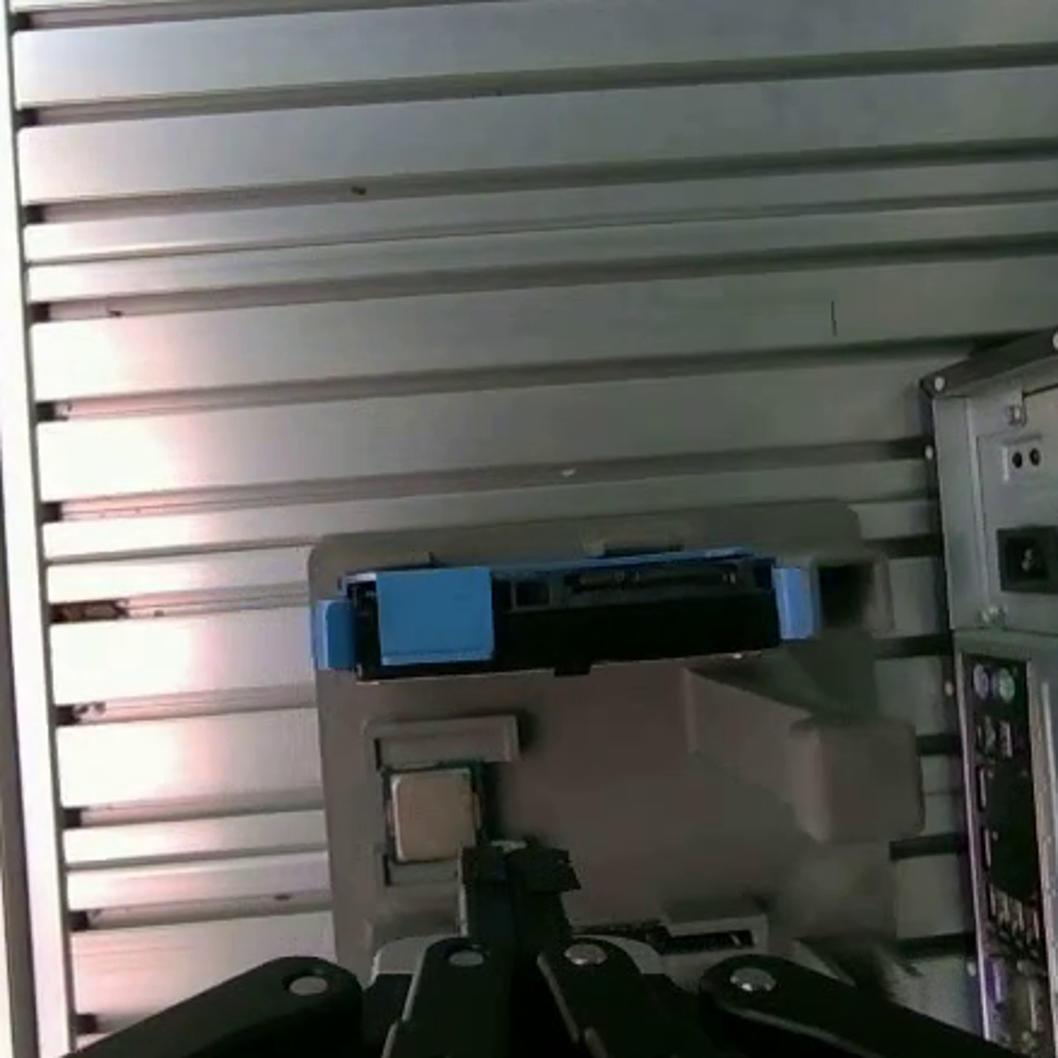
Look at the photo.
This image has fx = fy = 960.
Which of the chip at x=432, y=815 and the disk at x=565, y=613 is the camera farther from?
the chip

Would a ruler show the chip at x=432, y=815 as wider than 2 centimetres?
yes

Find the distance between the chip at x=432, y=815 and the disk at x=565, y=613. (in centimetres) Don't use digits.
sixteen centimetres

